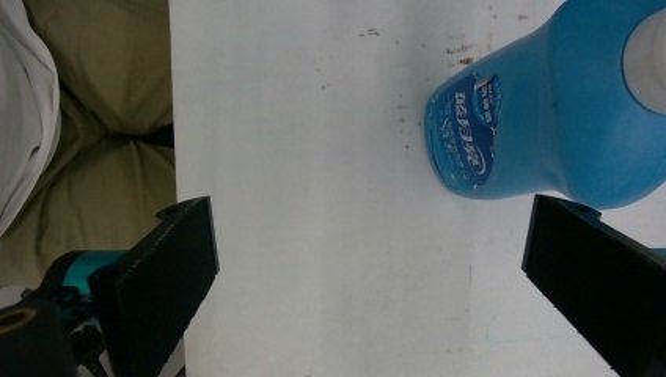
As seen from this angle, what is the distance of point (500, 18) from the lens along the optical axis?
0.916ft

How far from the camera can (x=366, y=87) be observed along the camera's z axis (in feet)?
0.904

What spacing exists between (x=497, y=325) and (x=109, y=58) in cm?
47.5

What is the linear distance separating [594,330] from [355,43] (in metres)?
0.252

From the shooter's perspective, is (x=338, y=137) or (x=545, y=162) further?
(x=338, y=137)

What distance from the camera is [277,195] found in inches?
10.76

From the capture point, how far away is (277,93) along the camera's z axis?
0.896 ft

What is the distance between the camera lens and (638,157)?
12.0 cm

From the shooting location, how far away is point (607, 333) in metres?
0.072

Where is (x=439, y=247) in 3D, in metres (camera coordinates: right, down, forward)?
(0.087, 0.048, 0.278)

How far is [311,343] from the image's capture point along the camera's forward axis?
27.5 centimetres

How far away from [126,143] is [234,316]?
0.298 m

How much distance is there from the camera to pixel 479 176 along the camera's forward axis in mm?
207

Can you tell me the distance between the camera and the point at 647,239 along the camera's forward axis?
285 mm

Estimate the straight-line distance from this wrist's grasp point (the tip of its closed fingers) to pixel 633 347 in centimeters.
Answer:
7.2

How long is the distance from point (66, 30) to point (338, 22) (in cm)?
30.3

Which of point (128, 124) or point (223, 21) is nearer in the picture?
point (223, 21)

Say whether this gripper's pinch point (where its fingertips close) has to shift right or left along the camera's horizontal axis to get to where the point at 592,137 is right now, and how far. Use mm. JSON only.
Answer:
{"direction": "right", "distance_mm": 84}

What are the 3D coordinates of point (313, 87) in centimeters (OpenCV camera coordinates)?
(-1.5, -8.1, 27.4)

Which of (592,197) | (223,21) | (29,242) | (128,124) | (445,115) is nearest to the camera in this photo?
(592,197)

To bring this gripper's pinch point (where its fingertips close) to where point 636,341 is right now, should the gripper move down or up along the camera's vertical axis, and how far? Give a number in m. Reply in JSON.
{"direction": "down", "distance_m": 0.023}

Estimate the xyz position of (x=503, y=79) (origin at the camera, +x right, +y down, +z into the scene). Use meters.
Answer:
(0.080, -0.051, 0.160)

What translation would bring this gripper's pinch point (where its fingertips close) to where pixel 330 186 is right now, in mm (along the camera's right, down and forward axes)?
(-10, -8, 162)

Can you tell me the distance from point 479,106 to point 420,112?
96mm

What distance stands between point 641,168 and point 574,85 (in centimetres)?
3.9

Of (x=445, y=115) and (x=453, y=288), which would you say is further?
(x=453, y=288)

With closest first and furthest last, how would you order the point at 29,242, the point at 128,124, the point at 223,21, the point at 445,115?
1. the point at 445,115
2. the point at 223,21
3. the point at 29,242
4. the point at 128,124
